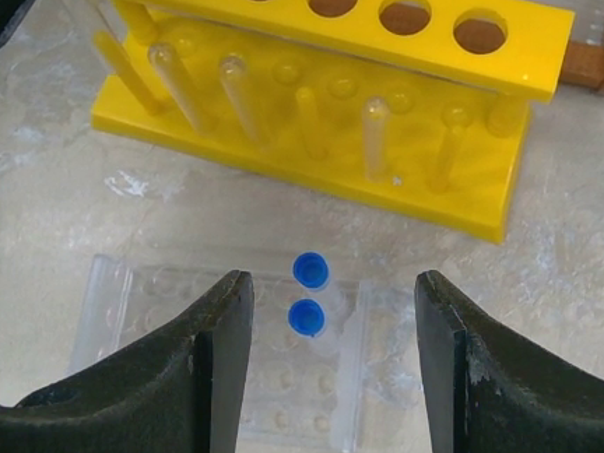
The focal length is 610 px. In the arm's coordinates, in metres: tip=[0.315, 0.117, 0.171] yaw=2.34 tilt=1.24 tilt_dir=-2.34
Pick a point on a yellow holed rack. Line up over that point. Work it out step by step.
Yellow holed rack: at (339, 74)
Going straight down, the gripper lands at: (363, 358)
Offset right in the image: about -0.011 m
Offset up in the image: about 0.148 m
Image right, in the arm's axes = (cos(yaw), sin(yaw)) = (cos(2.34), sin(2.34)) = (-0.696, 0.718)
Image up, in the arm's axes = (-sin(yaw), cos(yaw)) = (-0.718, -0.696)
Move = offset right * image right + offset up * image up = -0.011 * (-0.696, 0.718) + 0.148 * (-0.718, -0.696) = (-0.099, -0.111) m
Goal = tip + move = (0.315, 0.117) + (-0.099, -0.111) = (0.216, 0.006) m
Distance to move = sqrt((-0.099)^2 + (-0.111)^2) = 0.149 m
Lined up to begin with (within 0.02 m)? 0.149 >= 0.02, so no
